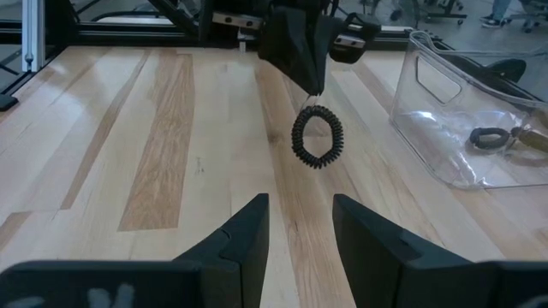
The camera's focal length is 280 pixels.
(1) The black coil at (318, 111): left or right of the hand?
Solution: Right!
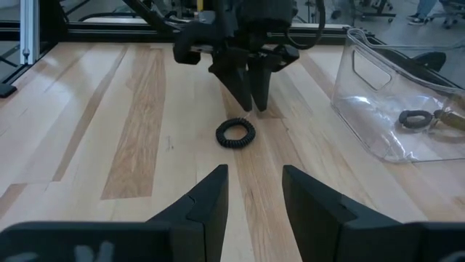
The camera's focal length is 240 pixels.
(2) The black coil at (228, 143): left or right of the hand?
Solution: Left!
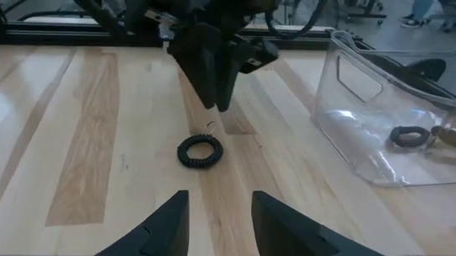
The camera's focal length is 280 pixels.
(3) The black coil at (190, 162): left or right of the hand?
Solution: Left!
